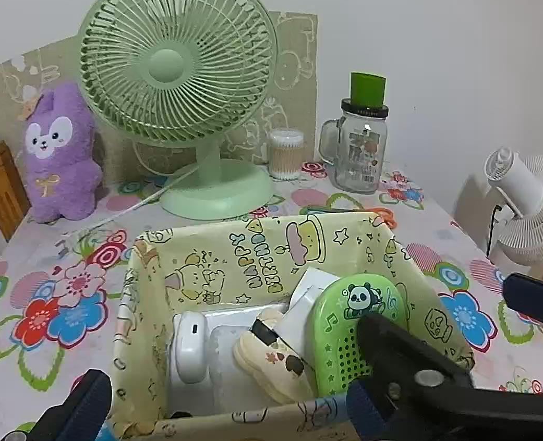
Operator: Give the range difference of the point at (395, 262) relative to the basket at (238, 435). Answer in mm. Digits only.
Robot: 114
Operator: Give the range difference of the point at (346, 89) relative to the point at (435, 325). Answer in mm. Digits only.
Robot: 385
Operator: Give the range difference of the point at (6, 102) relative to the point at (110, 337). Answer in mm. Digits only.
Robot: 136
